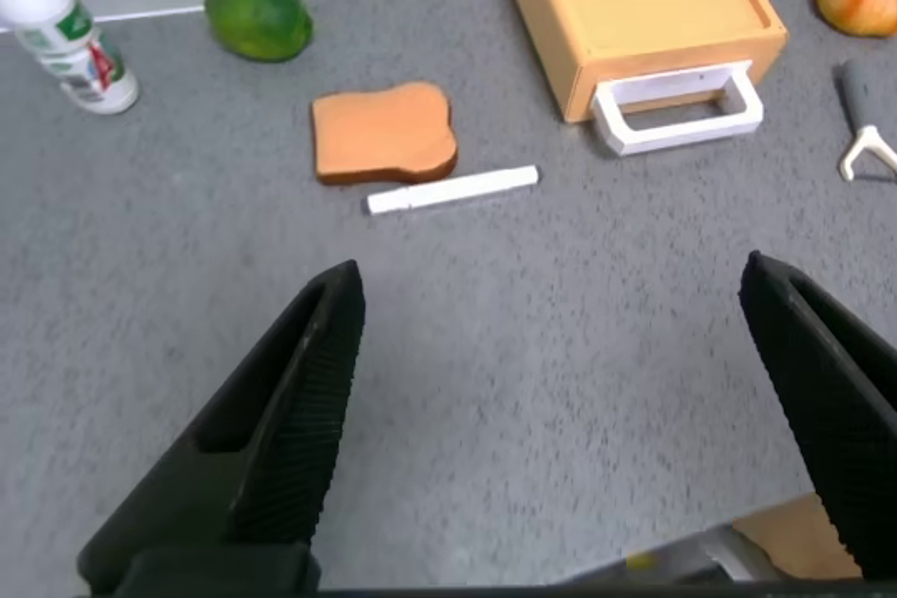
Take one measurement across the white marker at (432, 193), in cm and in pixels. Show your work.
Actual span ≈ 14.4 cm
Endpoints: (367, 205), (539, 174)
Span in pixels = √((539 - 367)² + (205 - 174)²) = 175 px
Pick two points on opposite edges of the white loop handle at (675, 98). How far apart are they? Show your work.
Actual span ≈ 6.4 cm
Endpoints: (671, 72), (683, 143)
Span in pixels = √((683 - 671)² + (143 - 72)²) = 72 px
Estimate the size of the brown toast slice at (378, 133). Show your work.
Actual span ≈ 11.1 cm
Endpoints: (315, 137), (451, 130)
Span in pixels = √((451 - 315)² + (137 - 130)²) = 136 px
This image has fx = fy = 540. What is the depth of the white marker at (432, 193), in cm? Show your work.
Distance from the camera = focal length × actual span / span in pixels = 540 × 14.4 / 175 = 44.4 cm
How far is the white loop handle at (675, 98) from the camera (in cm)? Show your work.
Distance from the camera = focal length × actual span / span in pixels = 540 × 6.4 / 72 = 48.0 cm
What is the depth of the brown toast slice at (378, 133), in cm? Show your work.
Distance from the camera = focal length × actual span / span in pixels = 540 × 11.1 / 136 = 44.1 cm
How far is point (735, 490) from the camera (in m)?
0.39
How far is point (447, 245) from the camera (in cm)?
43.6
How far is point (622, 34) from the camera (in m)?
0.44
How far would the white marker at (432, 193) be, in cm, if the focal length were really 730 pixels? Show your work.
Distance from the camera = focal length × actual span / span in pixels = 730 × 14.4 / 175 = 60.1 cm
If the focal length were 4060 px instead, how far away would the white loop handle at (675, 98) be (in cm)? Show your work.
Distance from the camera = focal length × actual span / span in pixels = 4060 × 6.4 / 72 = 360.9 cm
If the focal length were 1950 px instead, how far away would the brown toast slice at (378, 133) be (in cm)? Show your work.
Distance from the camera = focal length × actual span / span in pixels = 1950 × 11.1 / 136 = 159.2 cm
